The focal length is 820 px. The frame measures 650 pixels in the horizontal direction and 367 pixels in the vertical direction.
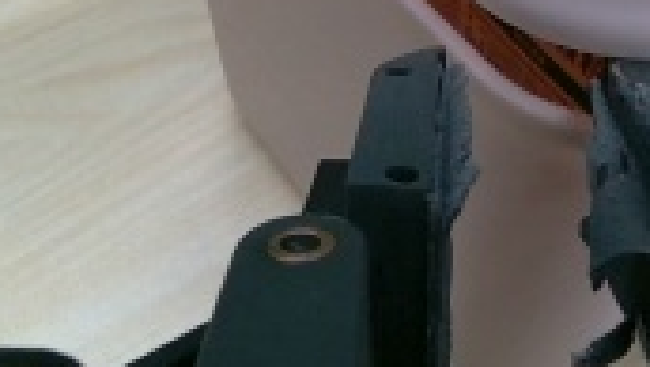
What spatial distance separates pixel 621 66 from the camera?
9.1 cm

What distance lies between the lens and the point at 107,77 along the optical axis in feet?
0.94

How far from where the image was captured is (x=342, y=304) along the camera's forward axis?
6.6 cm

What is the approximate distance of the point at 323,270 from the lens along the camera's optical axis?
70 mm

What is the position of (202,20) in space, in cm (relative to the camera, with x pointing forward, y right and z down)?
(30.0, -4.3, -5.9)

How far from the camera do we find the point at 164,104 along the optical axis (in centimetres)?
27.9

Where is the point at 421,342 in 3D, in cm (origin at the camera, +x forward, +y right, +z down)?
(8.0, 0.9, 1.5)

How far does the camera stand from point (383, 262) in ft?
0.26

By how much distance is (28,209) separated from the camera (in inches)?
10.20

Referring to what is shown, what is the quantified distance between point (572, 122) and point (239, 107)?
178 mm

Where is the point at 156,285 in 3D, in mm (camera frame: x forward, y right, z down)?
(242, -45, 27)

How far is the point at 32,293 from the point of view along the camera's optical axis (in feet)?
0.80

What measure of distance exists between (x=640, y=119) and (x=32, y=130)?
9.05 inches

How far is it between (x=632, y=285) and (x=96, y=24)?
0.846 feet

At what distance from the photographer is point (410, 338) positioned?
8.0 centimetres

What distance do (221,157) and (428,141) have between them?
187mm
